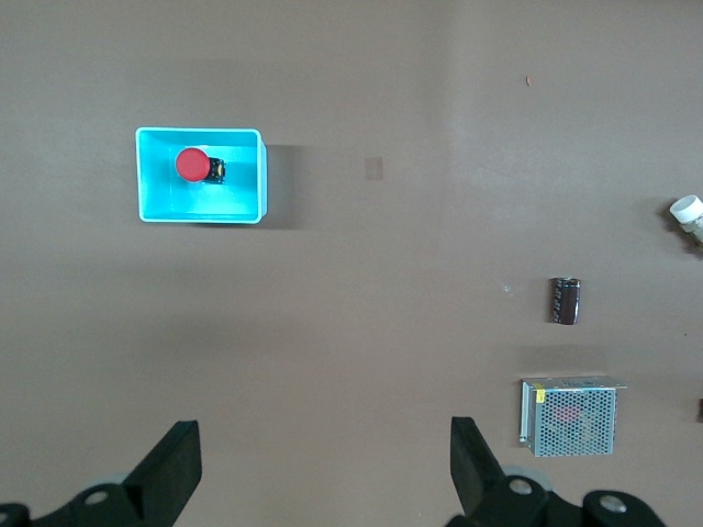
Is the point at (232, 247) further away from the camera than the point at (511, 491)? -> yes
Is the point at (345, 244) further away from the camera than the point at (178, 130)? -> yes
